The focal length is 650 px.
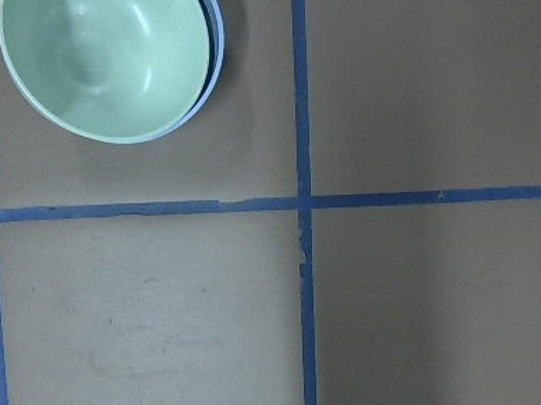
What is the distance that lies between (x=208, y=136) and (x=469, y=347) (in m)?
0.26

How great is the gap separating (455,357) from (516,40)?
0.24 meters

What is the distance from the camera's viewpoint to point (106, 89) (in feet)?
1.57

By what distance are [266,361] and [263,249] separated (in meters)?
0.09

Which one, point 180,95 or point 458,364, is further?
point 458,364

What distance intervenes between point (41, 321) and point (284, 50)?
0.907 feet

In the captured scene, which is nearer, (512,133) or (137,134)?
(137,134)

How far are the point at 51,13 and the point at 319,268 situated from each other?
0.26 metres

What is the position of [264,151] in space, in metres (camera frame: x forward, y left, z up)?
(0.491, 0.004, 0.038)

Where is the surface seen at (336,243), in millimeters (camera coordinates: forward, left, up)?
(496, -50, -31)

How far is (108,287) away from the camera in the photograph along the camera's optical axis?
19.61 inches

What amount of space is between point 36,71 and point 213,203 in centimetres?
15.5

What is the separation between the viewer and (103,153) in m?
0.49

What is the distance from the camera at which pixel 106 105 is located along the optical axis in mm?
472

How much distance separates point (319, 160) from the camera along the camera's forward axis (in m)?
0.49

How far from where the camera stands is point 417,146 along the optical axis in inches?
19.34

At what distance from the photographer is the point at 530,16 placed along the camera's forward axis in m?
0.48

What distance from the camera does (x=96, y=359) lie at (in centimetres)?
50.2

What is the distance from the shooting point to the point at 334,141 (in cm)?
49.1

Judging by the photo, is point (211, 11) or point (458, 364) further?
point (458, 364)

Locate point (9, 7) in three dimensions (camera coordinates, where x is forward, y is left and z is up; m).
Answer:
(0.418, 0.166, 0.124)
